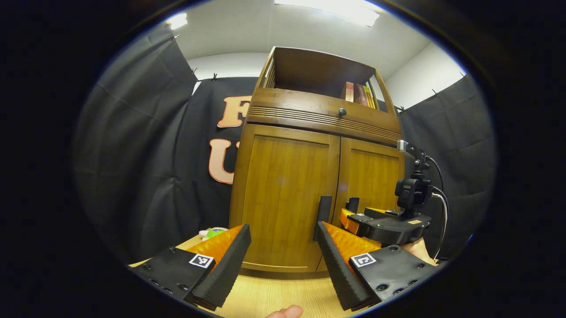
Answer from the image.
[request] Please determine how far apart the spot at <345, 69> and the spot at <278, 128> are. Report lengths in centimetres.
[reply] Roughly 61.2 cm.
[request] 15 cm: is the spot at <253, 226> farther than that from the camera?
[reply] Yes
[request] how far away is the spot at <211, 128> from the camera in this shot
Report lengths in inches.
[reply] Estimated at 34.2 in.
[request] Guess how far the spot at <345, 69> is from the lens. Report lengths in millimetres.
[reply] Depth: 550 mm.
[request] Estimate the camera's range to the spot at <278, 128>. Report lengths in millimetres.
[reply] The camera is 355 mm from the spot at <278, 128>.
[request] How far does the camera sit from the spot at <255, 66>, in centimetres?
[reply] Around 104.1 cm.
